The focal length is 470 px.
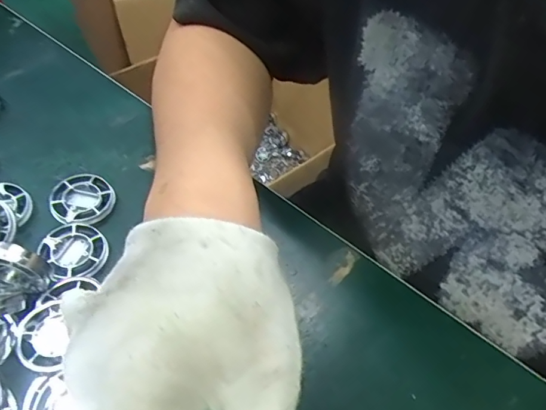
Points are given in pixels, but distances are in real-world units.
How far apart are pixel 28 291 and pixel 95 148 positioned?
12.3cm

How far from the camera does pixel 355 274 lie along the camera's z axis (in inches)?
11.88

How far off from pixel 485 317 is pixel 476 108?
0.156 meters

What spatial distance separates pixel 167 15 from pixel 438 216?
1.280 metres

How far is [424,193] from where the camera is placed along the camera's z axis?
33.1 cm

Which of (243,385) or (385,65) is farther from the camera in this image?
(385,65)

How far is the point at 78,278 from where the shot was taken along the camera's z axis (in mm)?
272

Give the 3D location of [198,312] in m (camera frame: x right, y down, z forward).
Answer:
(-0.025, 0.036, 0.159)

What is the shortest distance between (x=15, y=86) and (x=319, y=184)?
0.292 meters

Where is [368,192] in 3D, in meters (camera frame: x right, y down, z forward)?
(0.069, -0.009, 0.343)

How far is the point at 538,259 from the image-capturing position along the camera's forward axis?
0.304 metres

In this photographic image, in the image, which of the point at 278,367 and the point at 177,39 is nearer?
the point at 278,367

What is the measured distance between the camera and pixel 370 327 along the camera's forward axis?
0.931 ft

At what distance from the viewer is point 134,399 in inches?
5.54

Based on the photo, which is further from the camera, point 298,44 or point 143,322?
point 298,44

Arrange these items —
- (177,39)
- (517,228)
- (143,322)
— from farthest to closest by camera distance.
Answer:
(177,39)
(517,228)
(143,322)

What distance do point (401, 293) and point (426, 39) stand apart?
15.4 centimetres

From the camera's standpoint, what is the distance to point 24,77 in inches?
15.38

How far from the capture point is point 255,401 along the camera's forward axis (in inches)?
6.33

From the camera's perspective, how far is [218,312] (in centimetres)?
16.2

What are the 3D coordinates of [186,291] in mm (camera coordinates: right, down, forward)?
(-30, 30, 163)

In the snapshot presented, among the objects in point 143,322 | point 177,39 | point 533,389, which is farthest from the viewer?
point 177,39

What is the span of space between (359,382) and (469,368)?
65 mm
